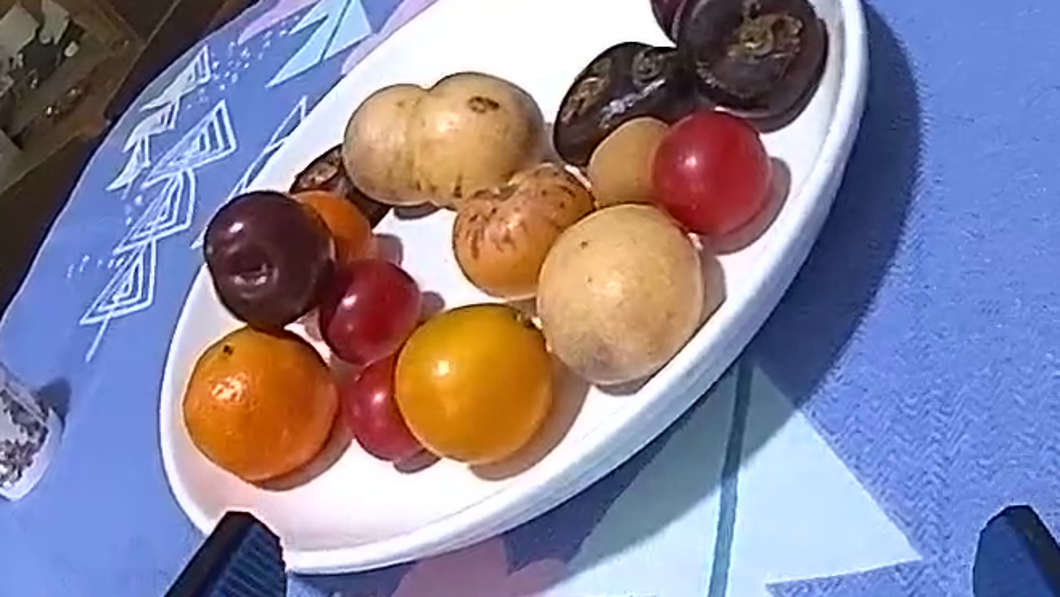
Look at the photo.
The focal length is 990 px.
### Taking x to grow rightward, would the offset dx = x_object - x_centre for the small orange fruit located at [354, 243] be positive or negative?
Negative.

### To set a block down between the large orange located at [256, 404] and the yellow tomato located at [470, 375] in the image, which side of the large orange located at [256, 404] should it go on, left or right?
Right.

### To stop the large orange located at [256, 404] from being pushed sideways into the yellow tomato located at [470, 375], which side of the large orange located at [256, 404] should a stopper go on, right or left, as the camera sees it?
Right.

